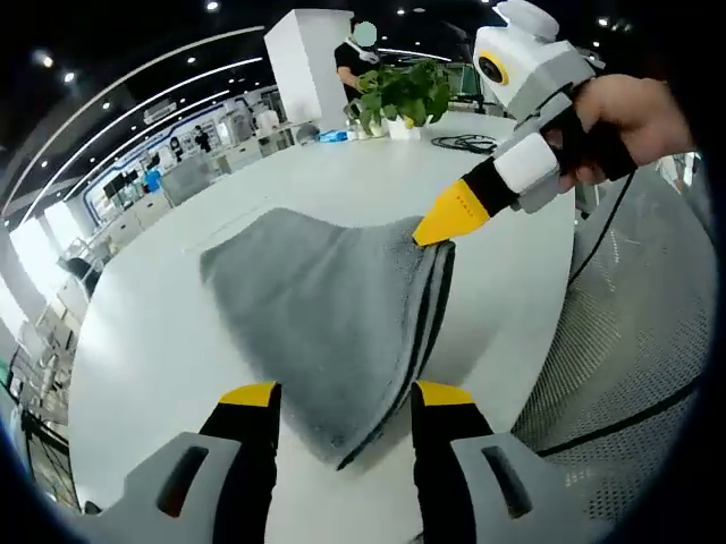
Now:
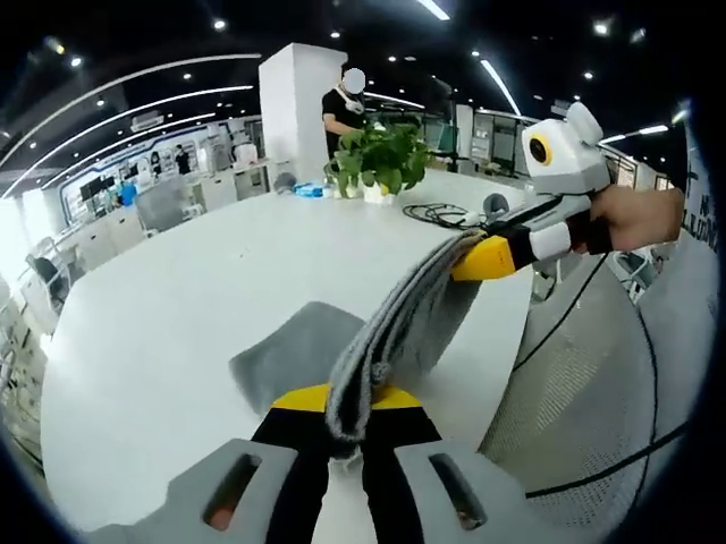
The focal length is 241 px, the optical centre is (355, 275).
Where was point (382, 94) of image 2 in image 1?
[398, 49]
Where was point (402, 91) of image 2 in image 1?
[417, 43]
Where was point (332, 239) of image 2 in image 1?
[358, 171]
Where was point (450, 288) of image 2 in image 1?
moved
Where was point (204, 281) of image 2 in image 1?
[227, 227]
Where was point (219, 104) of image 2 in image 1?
[231, 81]
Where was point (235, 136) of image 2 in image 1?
[254, 108]
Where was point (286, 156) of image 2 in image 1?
[308, 117]
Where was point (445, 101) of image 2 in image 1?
[461, 46]
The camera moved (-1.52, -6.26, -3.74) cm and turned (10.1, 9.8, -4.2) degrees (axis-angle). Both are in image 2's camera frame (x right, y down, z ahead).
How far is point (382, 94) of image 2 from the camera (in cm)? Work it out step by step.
In image 1: (398, 49)
Lens distortion: too large to triangulate
Depth ≈ 451.5 cm
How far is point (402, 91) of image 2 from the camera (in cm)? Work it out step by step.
In image 1: (417, 43)
Lens distortion: too large to triangulate
Depth ≈ 432.3 cm
